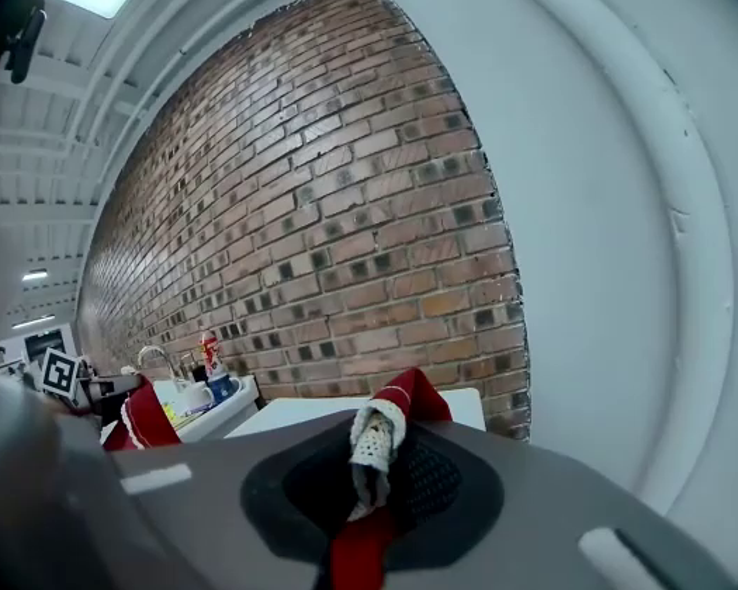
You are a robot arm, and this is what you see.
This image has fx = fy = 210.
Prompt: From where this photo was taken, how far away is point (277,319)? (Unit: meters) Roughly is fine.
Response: 0.61 m from the camera.

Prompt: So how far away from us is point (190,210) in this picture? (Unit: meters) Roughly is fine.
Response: Looks like 0.69 m.

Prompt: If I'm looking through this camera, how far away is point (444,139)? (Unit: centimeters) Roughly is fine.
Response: About 43 cm from the camera.

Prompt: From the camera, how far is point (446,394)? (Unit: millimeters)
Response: That's 428 mm.

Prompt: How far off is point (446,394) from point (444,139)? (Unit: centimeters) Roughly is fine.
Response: Around 60 cm, point to point.

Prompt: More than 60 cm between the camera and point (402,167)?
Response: no

